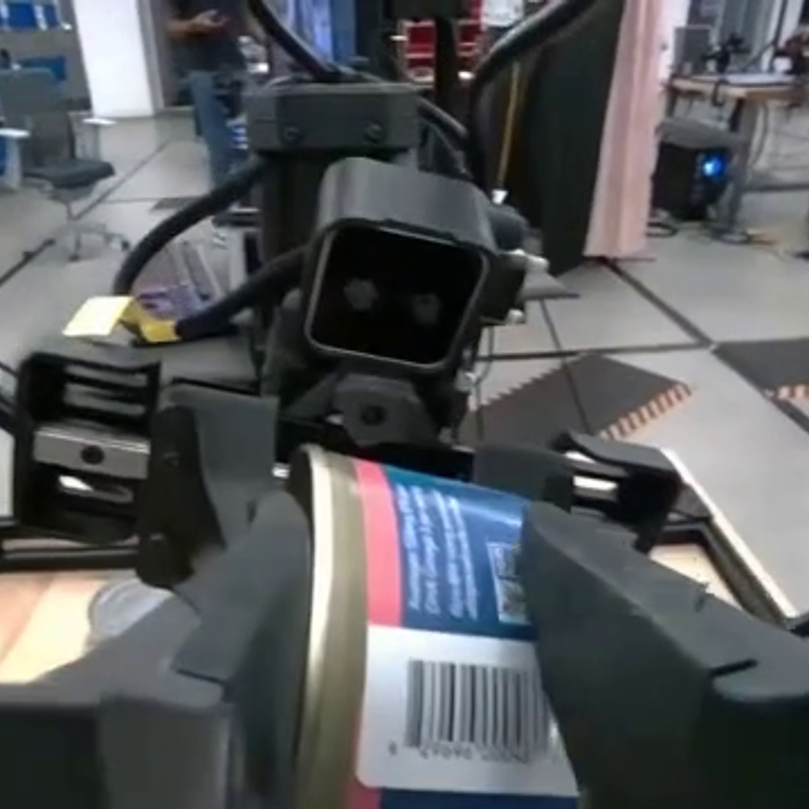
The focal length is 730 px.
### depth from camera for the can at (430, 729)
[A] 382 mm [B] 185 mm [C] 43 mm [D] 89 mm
D

